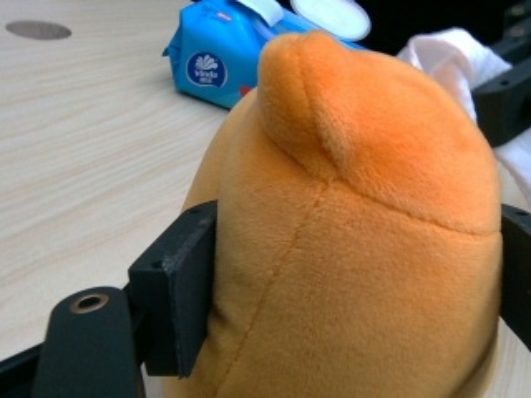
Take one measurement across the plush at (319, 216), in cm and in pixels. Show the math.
Real span ~ 5.9 cm
Edges: (219, 213), (498, 224)
Span in the image = sqrt((498 - 219)**2 + (224 - 213)**2) = 279 px
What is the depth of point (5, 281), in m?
0.15
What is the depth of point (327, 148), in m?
0.07
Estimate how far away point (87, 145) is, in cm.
23.4
